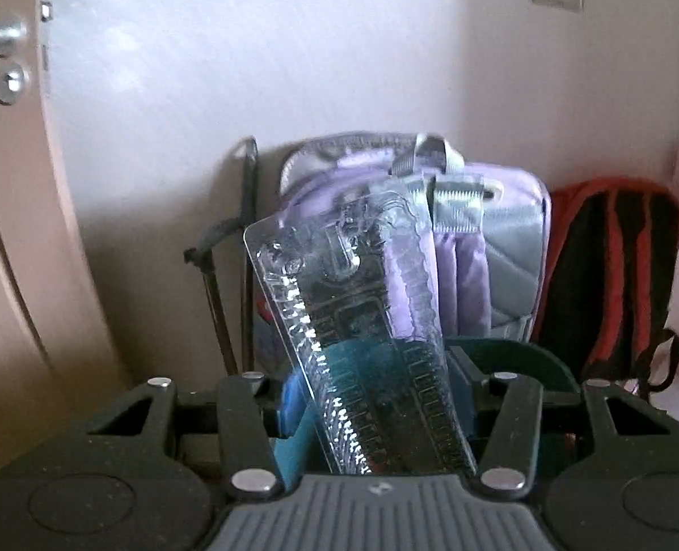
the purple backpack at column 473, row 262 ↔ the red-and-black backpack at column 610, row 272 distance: 12 inches.
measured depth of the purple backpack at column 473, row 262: 15 inches.
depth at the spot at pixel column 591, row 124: 20 inches.
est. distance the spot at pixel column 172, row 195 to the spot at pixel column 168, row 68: 7 inches.
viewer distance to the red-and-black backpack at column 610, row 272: 21 inches.
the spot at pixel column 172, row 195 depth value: 23 inches.
